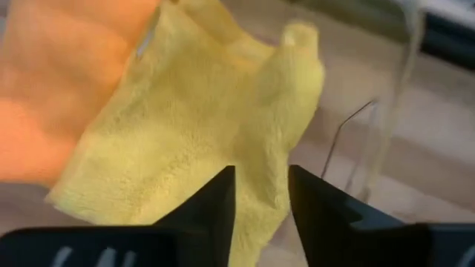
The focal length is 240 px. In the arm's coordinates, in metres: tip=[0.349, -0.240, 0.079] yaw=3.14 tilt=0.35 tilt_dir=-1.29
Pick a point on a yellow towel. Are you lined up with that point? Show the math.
Yellow towel: at (208, 110)
Where the gripper would land: (265, 160)
Error right in the image ≈ -0.043 m
Error up in the image ≈ 0.035 m
Image right, in the arm's axes = (cos(yaw), sin(yaw)) = (cos(3.14), sin(3.14)) = (-1.000, 0.002)
Image up, in the arm's axes = (-sin(yaw), cos(yaw)) = (-0.002, -1.000)
Move = error right × image right + error up × image up = -0.043 × (-1.000, 0.002) + 0.035 × (-0.002, -1.000) = (0.043, -0.035) m
Target = tip + move = (0.349, -0.240) + (0.043, -0.035) = (0.392, -0.275) m
Length of the move = √(0.043² + (-0.035)²) = 0.055 m
Lined up (within 0.02 m)? 0.055 ≥ 0.02, so no
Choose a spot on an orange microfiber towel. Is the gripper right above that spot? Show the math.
Orange microfiber towel: at (71, 37)
Where the gripper would land: (265, 160)
Error right in the image ≈ -0.125 m
Error up in the image ≈ 0.080 m
Image right, in the arm's axes = (cos(yaw), sin(yaw)) = (cos(3.14), sin(3.14)) = (-1.000, 0.002)
Image up, in the arm's axes = (-sin(yaw), cos(yaw)) = (-0.002, -1.000)
Move = error right × image right + error up × image up = -0.125 × (-1.000, 0.002) + 0.080 × (-0.002, -1.000) = (0.125, -0.080) m
Target = tip + move = (0.349, -0.240) + (0.125, -0.080) = (0.474, -0.320) m
Length of the move = √(0.125² + (-0.080)²) = 0.148 m
Lined up (within 0.02 m)? 0.148 ≥ 0.02, so no
